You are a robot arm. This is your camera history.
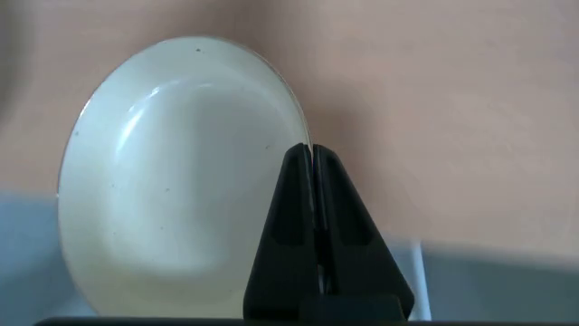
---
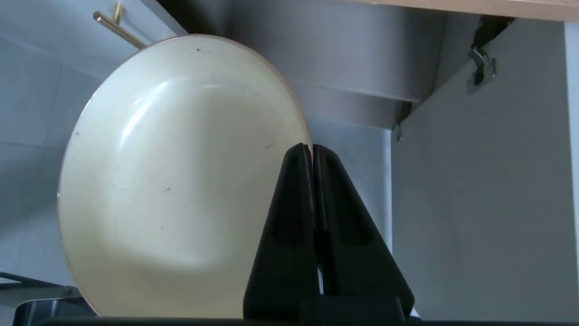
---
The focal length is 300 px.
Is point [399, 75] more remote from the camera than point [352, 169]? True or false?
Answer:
false
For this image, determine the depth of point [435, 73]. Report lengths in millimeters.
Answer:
557mm
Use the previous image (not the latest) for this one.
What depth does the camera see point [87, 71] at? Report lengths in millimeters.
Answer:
271mm
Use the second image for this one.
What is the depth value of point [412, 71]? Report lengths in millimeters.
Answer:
561mm
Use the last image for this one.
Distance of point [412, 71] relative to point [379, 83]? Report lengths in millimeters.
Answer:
62mm
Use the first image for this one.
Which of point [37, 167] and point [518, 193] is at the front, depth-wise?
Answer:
point [518, 193]
